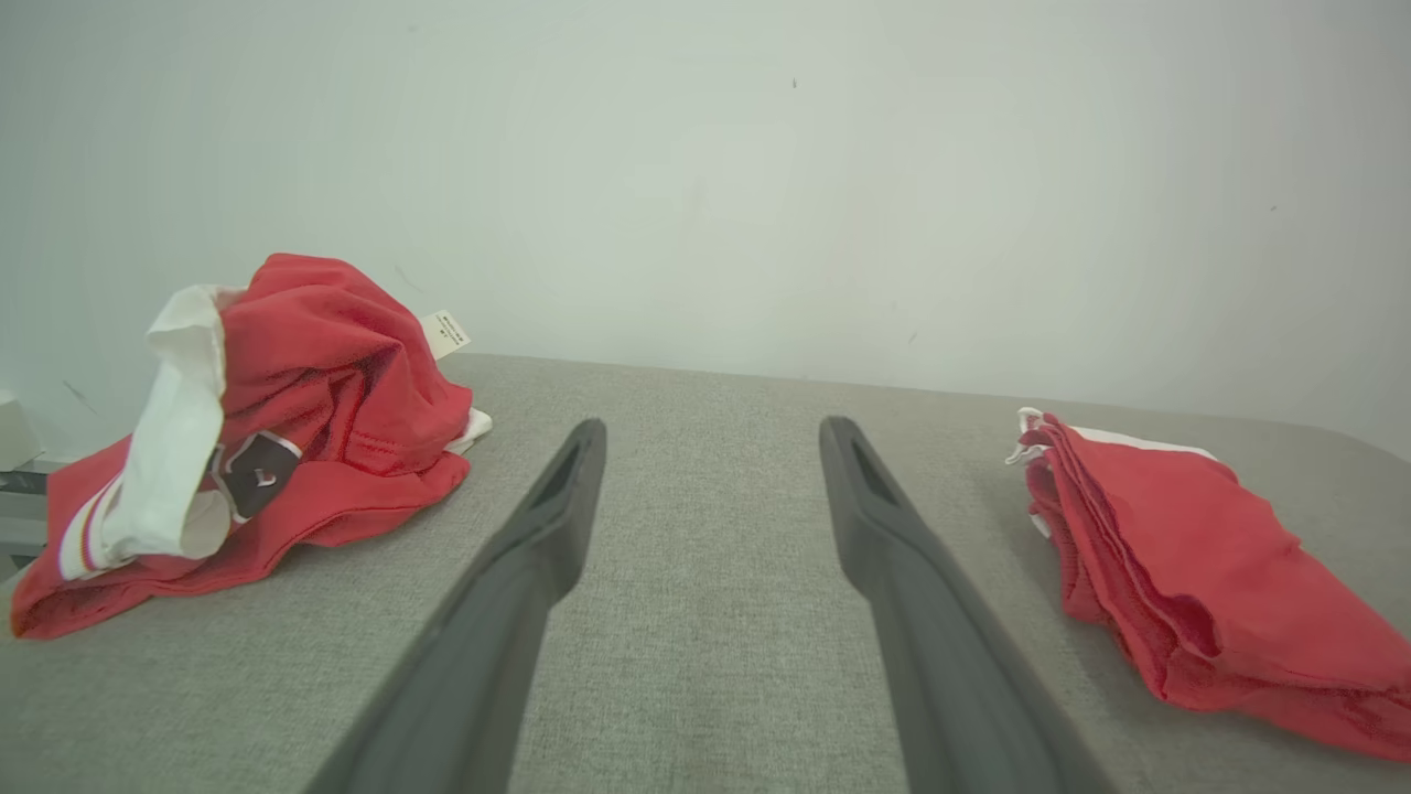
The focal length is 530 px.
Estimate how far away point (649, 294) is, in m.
0.588
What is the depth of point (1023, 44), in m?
0.489
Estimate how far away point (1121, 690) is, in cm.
21.5
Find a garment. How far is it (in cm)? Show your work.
Position in the image: (305, 415)
Edges: (168, 302), (268, 572)
Size in the image = sqrt((268 - 168)^2 + (572 - 302)^2) = 288 px
Actual size: about 11.6 cm
Distance from the camera = focal length * actual size / size in the image = 530 * 11.6 / 288 = 21.3 cm
